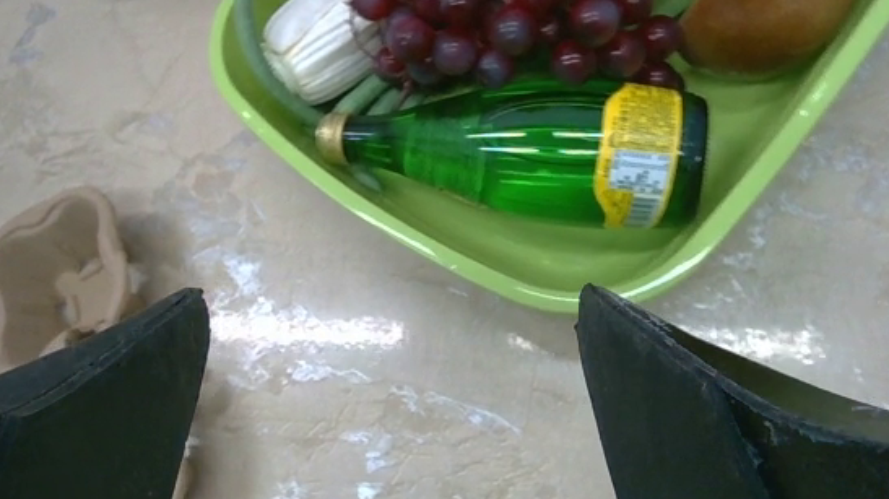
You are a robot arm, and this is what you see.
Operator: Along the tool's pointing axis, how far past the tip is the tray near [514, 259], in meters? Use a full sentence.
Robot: Depth-wise, along the approach, the tray near [514, 259] lies in front of the fingers by 0.114 m.
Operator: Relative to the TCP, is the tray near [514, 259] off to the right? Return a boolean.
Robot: true
